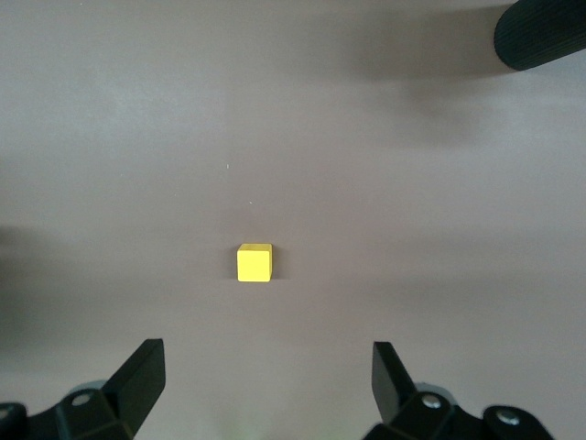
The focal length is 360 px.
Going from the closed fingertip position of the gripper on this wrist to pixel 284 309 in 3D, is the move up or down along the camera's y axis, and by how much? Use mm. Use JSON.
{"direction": "down", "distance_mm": 92}

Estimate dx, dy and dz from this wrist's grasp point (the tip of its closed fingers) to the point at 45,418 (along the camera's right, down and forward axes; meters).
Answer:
(-0.064, -0.001, -0.058)

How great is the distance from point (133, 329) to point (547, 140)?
0.757m

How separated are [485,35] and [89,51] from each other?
602 millimetres

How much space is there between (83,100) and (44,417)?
57.2 cm

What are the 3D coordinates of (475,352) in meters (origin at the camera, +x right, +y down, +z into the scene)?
(0.319, 0.232, 0.622)

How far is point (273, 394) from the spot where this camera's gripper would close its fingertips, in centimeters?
54.2

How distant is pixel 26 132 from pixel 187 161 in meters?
0.261

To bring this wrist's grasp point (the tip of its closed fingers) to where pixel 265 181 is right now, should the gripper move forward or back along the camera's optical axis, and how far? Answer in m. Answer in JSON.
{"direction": "forward", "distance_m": 0.407}

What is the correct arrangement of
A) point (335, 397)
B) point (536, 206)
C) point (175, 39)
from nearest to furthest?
point (175, 39) → point (536, 206) → point (335, 397)

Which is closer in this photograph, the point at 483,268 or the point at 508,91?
the point at 508,91

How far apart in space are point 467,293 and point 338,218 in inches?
10.19

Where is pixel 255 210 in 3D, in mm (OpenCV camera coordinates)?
(-66, -18, 579)

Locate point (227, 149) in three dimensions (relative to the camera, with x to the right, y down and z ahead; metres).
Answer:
(-0.107, -0.113, 0.562)

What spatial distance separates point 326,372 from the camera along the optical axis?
0.632m

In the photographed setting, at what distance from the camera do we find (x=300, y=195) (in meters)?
0.574

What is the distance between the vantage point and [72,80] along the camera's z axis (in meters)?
0.544

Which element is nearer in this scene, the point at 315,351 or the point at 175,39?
the point at 175,39

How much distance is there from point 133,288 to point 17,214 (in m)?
0.223

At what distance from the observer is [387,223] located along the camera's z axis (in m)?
0.581

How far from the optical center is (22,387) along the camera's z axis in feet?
2.112

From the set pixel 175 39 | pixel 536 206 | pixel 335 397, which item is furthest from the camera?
pixel 335 397

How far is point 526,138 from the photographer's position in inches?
21.84

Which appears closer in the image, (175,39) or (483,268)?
(175,39)

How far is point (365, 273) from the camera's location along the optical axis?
23.51 inches

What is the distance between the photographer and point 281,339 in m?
0.621

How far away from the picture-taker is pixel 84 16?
528 mm
